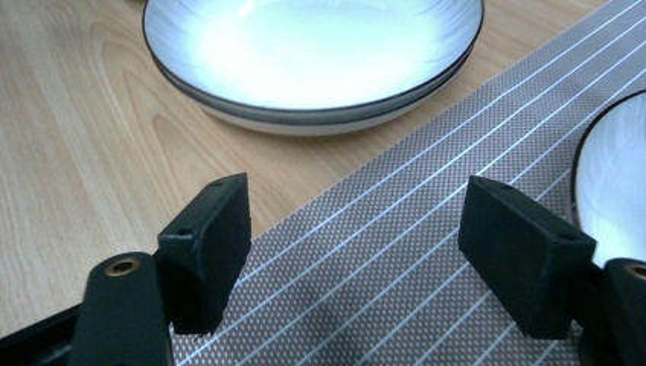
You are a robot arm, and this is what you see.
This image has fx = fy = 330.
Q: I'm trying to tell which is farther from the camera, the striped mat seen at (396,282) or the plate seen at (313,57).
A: the plate
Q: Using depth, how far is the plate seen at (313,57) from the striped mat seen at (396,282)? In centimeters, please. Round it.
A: about 13 centimeters
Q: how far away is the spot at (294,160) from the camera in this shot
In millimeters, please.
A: about 166 millimeters
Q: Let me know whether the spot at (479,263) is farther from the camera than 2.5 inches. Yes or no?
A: yes
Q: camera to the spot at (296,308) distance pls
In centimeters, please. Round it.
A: about 13 centimeters
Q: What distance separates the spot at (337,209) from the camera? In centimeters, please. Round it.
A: about 15 centimeters
